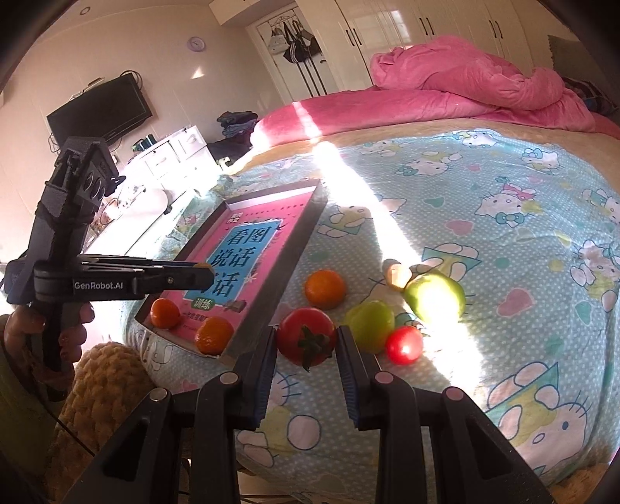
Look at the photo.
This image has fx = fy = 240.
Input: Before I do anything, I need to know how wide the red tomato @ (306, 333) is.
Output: ~29 millimeters.
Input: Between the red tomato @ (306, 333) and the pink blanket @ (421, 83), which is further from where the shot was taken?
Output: The pink blanket.
